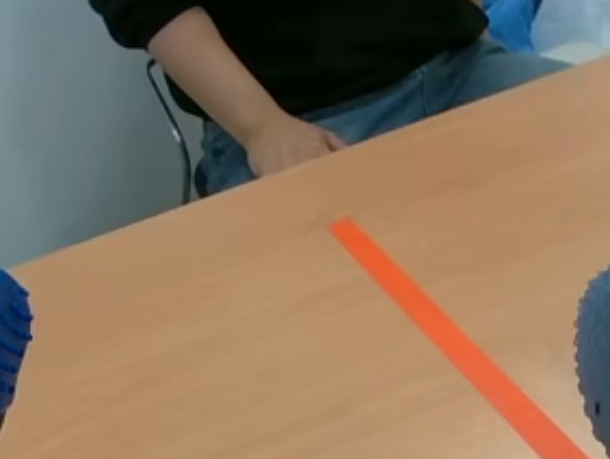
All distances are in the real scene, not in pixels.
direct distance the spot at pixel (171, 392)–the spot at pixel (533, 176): 31.2 cm.
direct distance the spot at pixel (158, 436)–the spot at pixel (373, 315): 15.2 cm.
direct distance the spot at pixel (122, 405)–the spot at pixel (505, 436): 21.6 cm.
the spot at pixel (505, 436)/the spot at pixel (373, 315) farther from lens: The spot at pixel (373, 315).
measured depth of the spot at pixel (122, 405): 49.2 cm.
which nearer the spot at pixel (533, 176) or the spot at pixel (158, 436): The spot at pixel (158, 436).
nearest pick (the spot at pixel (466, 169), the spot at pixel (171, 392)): The spot at pixel (171, 392).
